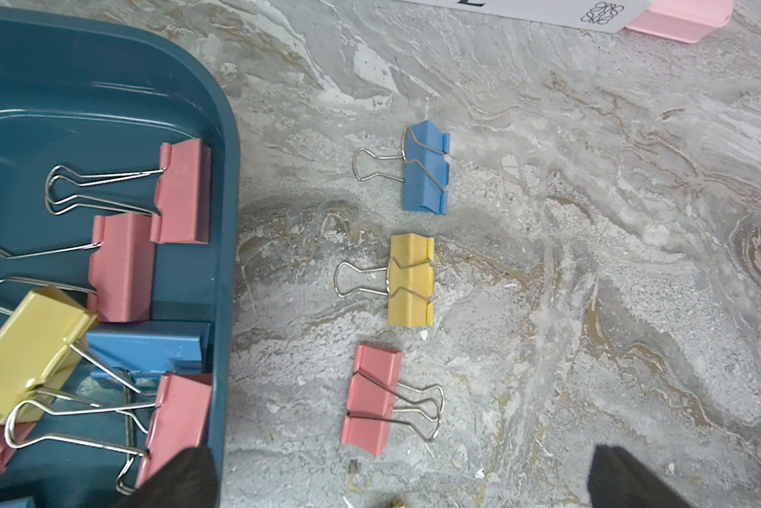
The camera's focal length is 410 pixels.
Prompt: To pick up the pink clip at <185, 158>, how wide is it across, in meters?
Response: 0.030 m.

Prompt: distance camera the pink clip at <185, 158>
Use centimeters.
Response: 22.0 cm.

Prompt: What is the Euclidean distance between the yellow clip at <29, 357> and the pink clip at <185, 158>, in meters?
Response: 0.107 m.

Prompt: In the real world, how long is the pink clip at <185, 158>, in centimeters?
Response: 5.0 cm.

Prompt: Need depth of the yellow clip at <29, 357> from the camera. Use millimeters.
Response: 183 mm.

